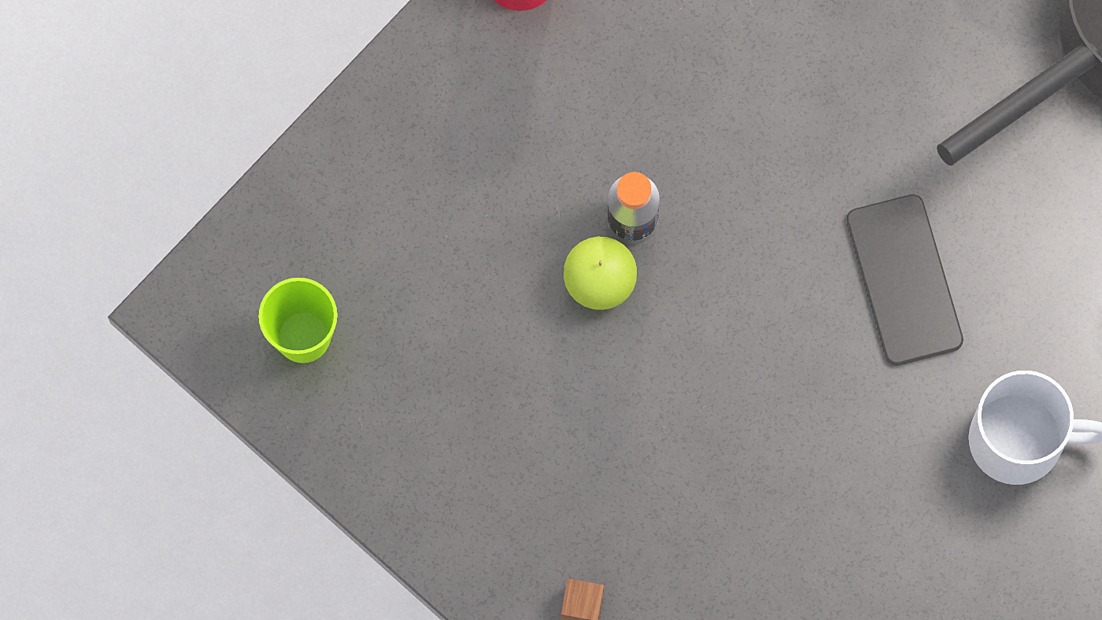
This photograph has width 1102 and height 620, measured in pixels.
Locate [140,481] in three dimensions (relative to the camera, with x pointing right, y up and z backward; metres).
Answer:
(-0.436, -0.182, -4.609)

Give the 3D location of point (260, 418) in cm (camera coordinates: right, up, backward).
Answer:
(-25.6, -9.6, -382.5)

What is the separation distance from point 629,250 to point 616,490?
0.212 metres

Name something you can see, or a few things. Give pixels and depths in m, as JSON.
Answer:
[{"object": "bottle", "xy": [633, 208], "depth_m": 3.771}, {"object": "phone", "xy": [904, 279], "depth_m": 3.844}]

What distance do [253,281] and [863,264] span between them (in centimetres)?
54.1

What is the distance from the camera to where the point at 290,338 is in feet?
12.592

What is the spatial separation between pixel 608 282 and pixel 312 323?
267mm

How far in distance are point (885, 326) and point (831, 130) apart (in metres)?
0.188

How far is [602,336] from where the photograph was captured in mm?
3841

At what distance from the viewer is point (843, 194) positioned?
12.701 ft

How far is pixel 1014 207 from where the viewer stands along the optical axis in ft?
12.689

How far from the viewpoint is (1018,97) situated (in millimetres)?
3778

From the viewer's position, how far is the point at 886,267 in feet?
12.620

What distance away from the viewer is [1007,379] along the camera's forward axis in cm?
375.1

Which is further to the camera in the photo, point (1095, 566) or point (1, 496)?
point (1, 496)

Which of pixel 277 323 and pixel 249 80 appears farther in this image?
pixel 249 80

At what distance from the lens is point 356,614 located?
4.573m
